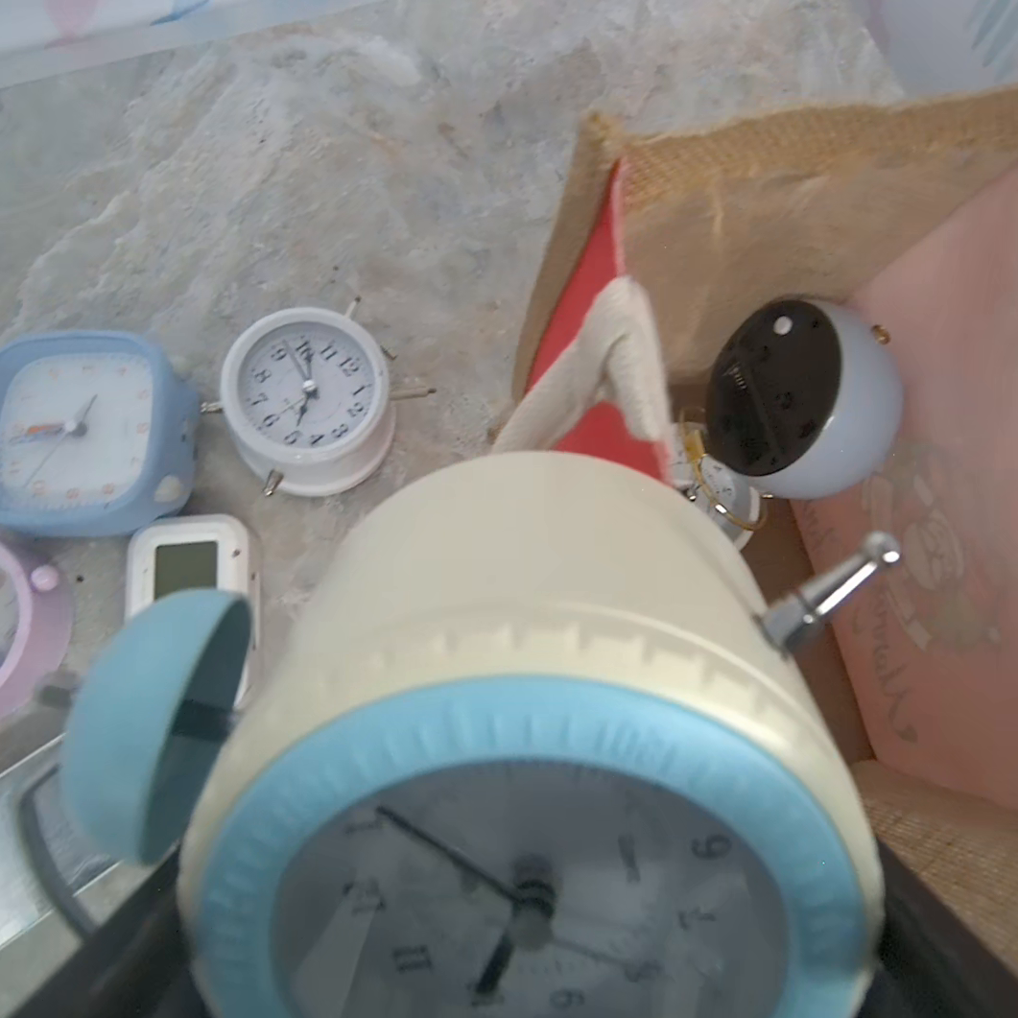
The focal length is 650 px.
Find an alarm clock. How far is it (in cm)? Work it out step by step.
Location: (81, 414)
Edge pixels: (73, 537), (89, 331)
Size in pixels = √((89 - 73)² + (537 - 331)²) = 207 px
True size ≈ 9.4 cm
Distance = focal length · true size / size in pixels = 650 · 9.4 / 207 = 29.5 cm
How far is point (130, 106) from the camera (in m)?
0.392
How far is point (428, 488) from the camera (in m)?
0.086
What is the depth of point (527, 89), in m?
0.450
